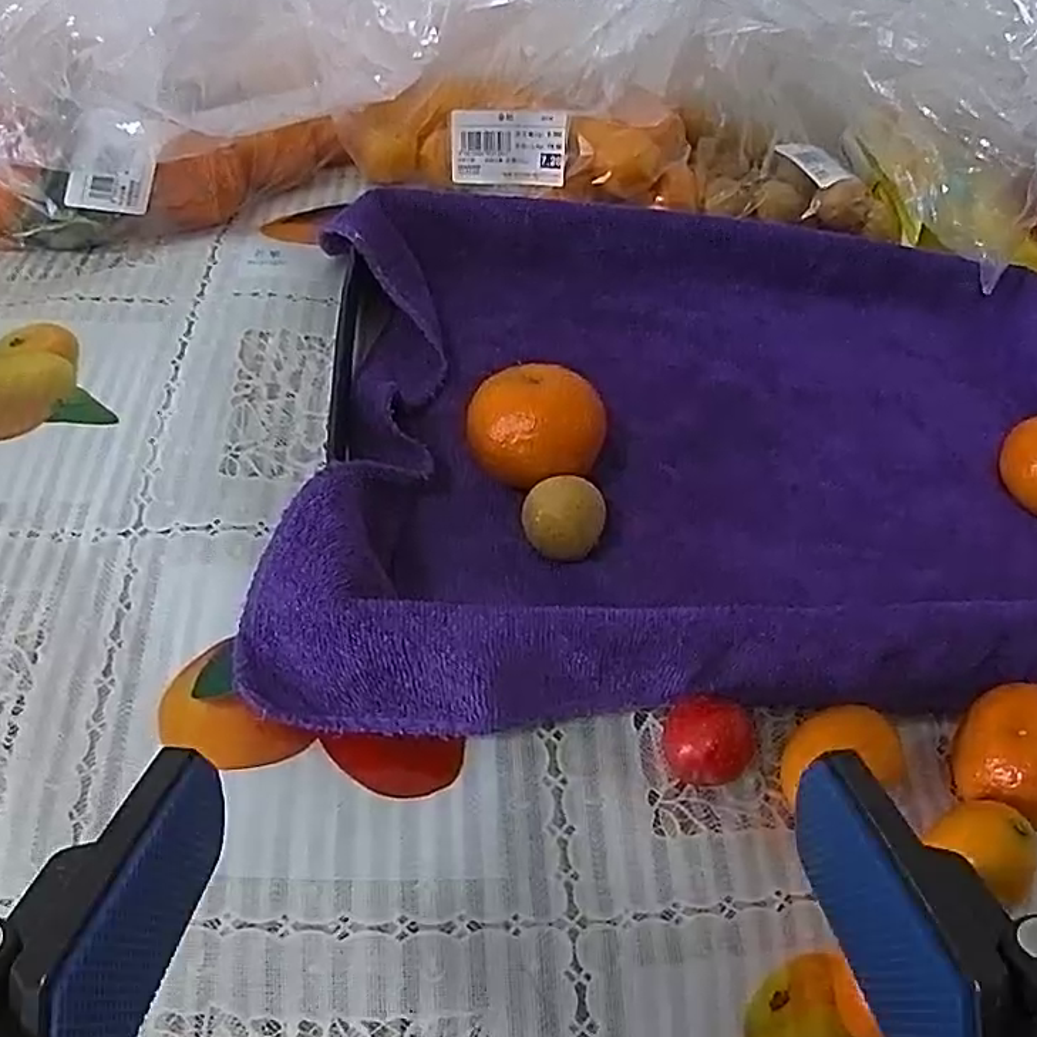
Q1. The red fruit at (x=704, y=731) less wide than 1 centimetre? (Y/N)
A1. N

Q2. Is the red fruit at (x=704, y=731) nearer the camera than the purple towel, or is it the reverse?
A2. red fruit

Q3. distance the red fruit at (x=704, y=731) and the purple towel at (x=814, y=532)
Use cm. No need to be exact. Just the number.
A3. 10

